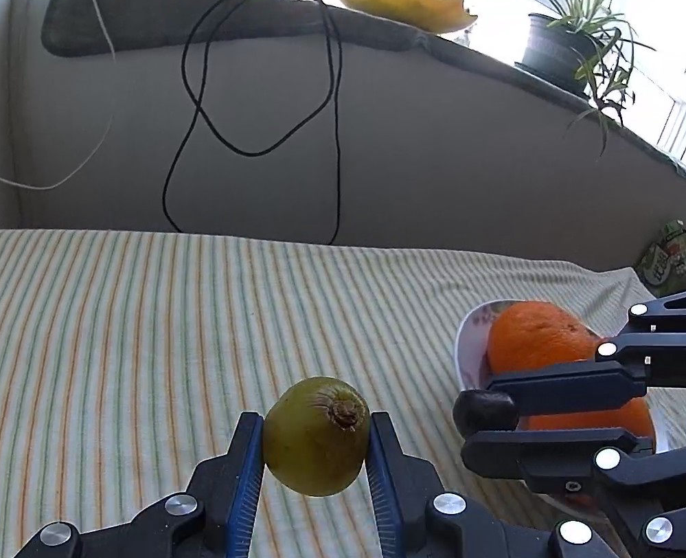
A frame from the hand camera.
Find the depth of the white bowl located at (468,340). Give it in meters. 0.246
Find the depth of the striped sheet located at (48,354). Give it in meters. 0.186
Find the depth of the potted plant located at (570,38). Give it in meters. 0.484
